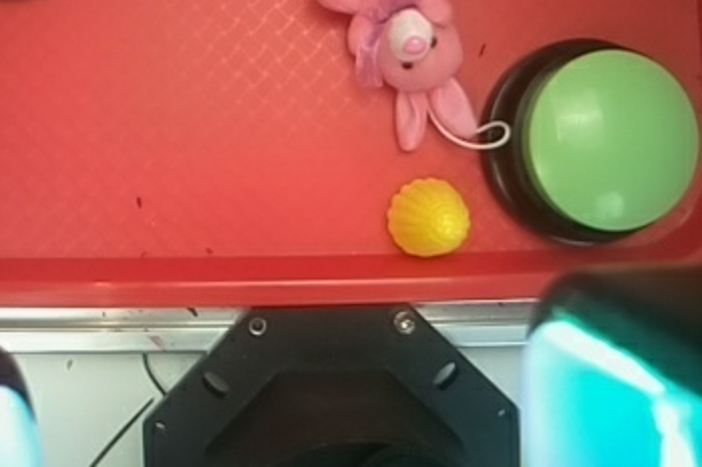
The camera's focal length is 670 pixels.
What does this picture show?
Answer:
It shows a close view of a red tray holding a pink plush toy, a ridged yellow object and a big green-topped button, with parts of a gripper in the foreground.
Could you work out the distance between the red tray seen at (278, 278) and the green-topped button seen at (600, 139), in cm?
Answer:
15.1 cm.
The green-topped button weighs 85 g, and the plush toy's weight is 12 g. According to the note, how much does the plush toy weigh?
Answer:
The plush toy weighs 12 g.
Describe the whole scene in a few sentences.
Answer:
A red tray with a textured surface holds a pink plush toy with a white cord loop, a ridged yellow object and a round green-topped button with a black base. Below the tray's edge, a black mechanical part with screws is visible, with dark and bright cyan gripper parts at the lower corners.
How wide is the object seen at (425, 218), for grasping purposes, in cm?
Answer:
3.7 cm.
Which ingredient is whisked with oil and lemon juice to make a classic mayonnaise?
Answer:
Egg yolk is whisked with oil and lemon juice to make mayonnaise.
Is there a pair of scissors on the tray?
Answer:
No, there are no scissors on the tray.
